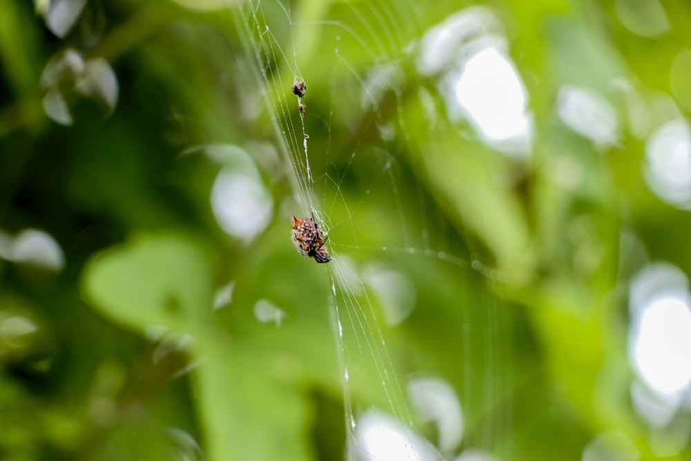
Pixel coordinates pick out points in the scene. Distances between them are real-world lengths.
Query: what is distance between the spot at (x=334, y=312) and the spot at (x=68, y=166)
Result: 74mm
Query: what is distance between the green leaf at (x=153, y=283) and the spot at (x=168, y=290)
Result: 4mm
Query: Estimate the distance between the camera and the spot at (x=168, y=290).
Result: 224mm
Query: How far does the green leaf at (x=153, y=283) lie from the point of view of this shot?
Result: 222mm
